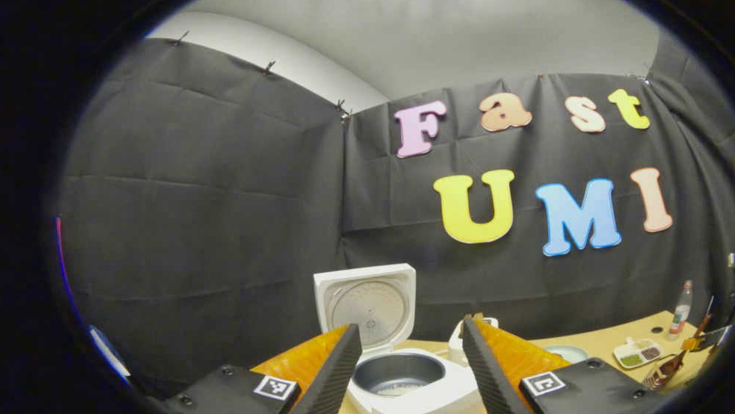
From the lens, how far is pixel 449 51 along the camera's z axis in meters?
1.94

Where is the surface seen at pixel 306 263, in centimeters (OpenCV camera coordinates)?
(-30.0, 29.9, 108.3)

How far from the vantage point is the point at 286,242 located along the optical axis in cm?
102.5

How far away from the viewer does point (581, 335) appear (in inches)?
18.97

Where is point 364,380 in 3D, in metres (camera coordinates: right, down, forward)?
(-0.031, 0.478, 0.435)

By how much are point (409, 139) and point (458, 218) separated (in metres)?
0.57

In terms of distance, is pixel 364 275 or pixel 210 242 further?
pixel 210 242

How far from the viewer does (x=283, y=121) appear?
1.13 meters

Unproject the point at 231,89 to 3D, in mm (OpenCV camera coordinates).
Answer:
(-660, -617, 841)

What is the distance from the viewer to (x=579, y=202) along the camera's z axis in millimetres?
644

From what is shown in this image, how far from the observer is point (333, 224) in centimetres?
128.5

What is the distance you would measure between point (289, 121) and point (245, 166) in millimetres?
420

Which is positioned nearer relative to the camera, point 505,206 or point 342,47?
point 505,206

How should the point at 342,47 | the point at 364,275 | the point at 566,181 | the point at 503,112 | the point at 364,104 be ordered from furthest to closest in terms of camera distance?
the point at 364,104 → the point at 342,47 → the point at 503,112 → the point at 566,181 → the point at 364,275

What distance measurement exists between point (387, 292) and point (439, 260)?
0.49 meters

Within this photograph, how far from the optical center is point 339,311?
505mm

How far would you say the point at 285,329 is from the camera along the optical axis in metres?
0.89

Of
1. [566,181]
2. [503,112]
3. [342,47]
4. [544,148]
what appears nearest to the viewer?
[566,181]

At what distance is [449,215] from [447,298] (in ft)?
1.34

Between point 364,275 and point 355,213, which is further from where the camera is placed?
point 355,213

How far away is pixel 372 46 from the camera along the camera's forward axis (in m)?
2.17

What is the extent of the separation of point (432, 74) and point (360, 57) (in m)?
0.93

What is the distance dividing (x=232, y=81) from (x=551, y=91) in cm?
155.7
